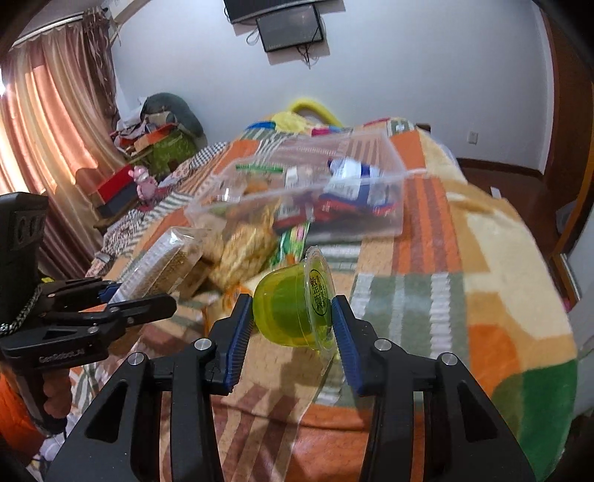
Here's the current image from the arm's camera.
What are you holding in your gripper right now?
I'm holding a small clear cup with green contents.

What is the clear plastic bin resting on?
The patterned bed cover

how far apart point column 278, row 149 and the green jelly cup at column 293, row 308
620 mm.

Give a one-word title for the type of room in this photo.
Bedroom

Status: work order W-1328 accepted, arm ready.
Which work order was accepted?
W-1328

